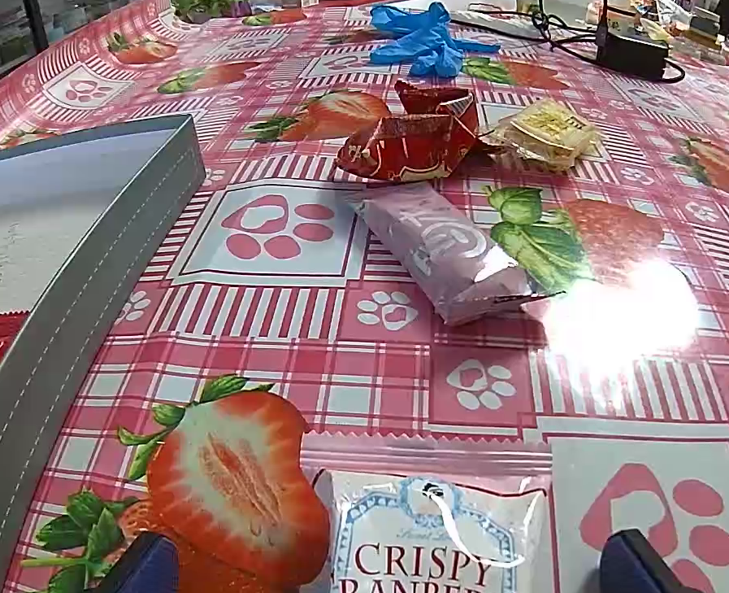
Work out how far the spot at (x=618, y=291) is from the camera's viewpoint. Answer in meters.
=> 0.168
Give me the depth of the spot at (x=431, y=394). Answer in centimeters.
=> 13.7
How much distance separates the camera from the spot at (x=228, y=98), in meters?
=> 0.339
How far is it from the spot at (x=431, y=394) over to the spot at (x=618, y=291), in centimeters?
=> 8.6
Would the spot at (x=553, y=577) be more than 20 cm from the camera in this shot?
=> no
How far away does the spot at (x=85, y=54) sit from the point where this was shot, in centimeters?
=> 41.2
